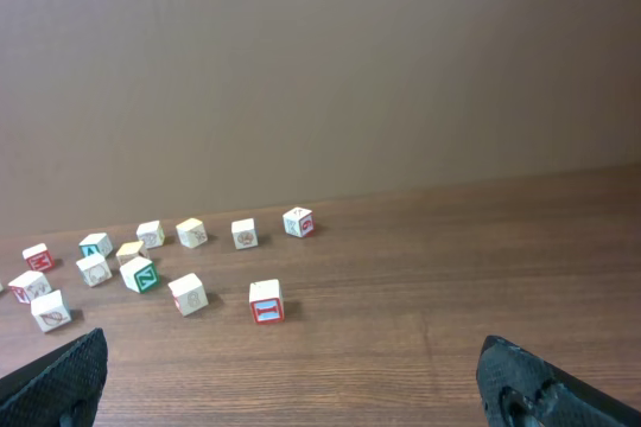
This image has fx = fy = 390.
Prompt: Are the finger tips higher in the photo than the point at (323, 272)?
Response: No.

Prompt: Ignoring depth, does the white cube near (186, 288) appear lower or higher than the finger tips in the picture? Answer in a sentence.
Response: In the picture, the white cube near (186, 288) appears higher than the finger tips.

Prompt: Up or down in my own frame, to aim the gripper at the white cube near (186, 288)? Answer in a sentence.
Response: In the end effector's frame, pointing straight at the white cube near (186, 288) requires the gripper to move down.

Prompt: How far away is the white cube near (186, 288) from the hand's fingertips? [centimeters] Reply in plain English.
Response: Straight-line range from the fingertips to the white cube near (186, 288): 33.8 centimeters.

